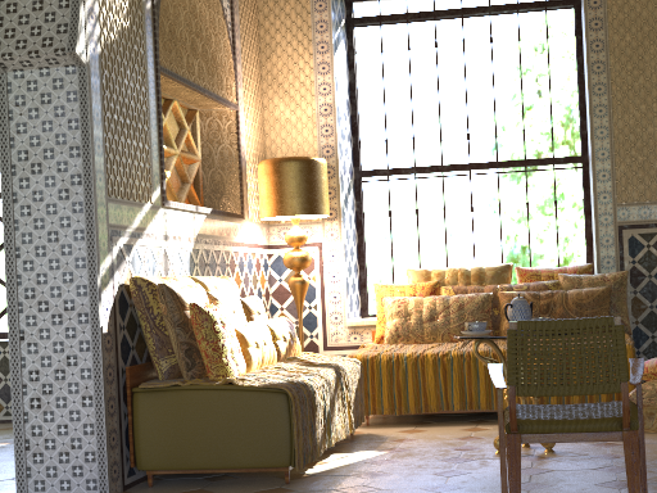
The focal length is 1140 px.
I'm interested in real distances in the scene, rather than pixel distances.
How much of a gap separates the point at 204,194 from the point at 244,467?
3.98 meters

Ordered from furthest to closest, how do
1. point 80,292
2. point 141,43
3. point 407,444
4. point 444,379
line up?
point 444,379, point 407,444, point 141,43, point 80,292

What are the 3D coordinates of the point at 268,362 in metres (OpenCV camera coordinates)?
(-0.51, 0.99, 9.68)

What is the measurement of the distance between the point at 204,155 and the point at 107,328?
3.66 metres

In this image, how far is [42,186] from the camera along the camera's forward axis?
825 cm

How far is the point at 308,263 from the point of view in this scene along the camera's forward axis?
12122mm

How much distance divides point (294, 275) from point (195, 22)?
289 cm

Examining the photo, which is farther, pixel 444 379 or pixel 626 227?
pixel 626 227

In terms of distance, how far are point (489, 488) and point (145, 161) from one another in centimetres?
385

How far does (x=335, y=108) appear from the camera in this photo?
1295cm

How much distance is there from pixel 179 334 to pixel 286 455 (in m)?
1.25

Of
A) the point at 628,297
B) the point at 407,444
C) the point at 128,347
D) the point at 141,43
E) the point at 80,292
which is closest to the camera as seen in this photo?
the point at 80,292

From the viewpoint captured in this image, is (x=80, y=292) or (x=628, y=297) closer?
(x=80, y=292)

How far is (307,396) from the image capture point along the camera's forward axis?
28.2 feet

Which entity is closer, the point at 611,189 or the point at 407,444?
the point at 407,444

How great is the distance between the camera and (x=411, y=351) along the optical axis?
1153 centimetres

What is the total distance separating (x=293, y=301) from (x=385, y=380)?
2003 mm

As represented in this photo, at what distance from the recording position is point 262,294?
1263 centimetres

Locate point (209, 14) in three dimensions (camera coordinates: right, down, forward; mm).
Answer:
(-1158, -2266, 11271)

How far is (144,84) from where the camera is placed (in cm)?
940

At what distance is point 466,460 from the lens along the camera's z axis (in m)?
8.98

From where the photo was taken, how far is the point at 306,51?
42.8 feet

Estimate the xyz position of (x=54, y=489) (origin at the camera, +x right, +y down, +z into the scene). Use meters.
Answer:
(-1.96, 1.75, 8.18)
